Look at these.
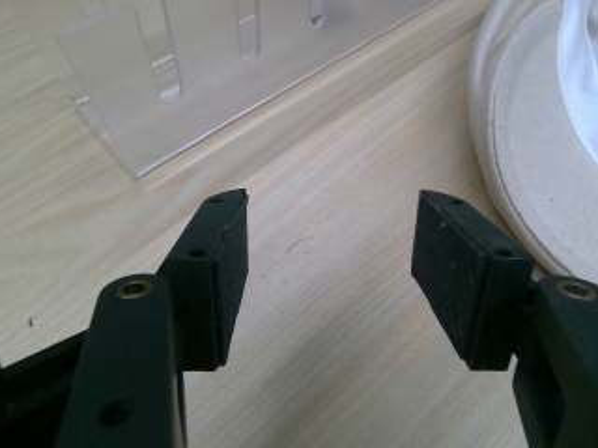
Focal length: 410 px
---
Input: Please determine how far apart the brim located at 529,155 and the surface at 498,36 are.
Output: I get 60 mm.
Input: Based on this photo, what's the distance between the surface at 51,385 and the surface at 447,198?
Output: About 88 mm.
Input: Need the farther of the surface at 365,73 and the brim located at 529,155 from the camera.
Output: The surface at 365,73 is farther.
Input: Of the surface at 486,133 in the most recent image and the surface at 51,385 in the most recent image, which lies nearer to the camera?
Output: The surface at 51,385 in the most recent image is closer to the camera.
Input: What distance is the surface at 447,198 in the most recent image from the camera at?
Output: I'd say 97 mm.
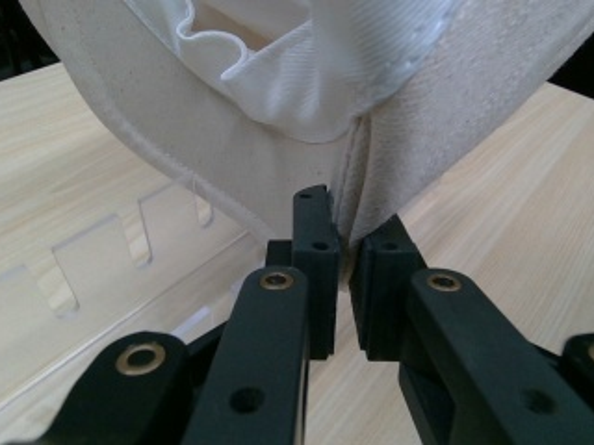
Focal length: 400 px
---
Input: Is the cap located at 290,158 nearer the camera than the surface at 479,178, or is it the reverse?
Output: Should be the cap located at 290,158.
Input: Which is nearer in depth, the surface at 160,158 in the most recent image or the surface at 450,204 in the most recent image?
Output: The surface at 160,158 in the most recent image is closer to the camera.
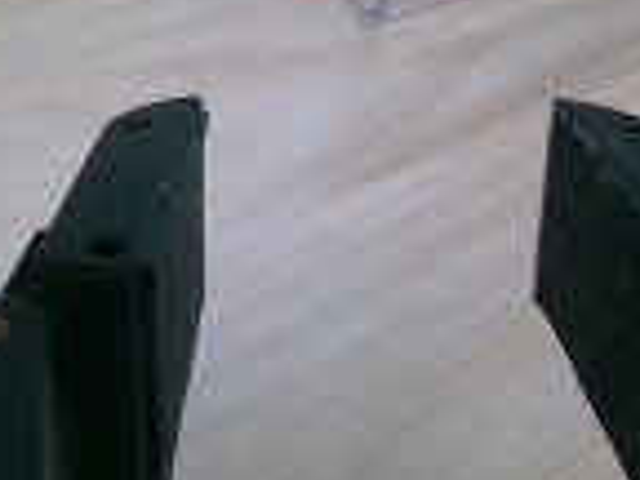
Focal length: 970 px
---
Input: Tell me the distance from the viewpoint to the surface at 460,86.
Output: It's roughly 188 mm from the lens.
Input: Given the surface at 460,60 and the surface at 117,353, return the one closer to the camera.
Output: The closer one is the surface at 117,353.
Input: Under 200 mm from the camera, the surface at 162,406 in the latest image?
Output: yes
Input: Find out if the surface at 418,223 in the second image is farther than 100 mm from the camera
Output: yes
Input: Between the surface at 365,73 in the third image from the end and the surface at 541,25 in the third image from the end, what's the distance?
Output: Roughly 81 mm in a straight line.
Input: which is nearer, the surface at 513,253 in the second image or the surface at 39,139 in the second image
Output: The surface at 513,253 in the second image, I think.
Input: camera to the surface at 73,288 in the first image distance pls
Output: That's 149 mm.
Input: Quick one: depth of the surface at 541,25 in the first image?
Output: Roughly 172 mm from the viewpoint.
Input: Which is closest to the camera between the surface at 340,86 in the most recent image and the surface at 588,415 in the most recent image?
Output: That would be the surface at 588,415 in the most recent image.
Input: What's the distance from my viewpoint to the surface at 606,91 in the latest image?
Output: The camera is 194 mm from the surface at 606,91 in the latest image.
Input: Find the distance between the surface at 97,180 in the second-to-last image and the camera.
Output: Around 283 mm.
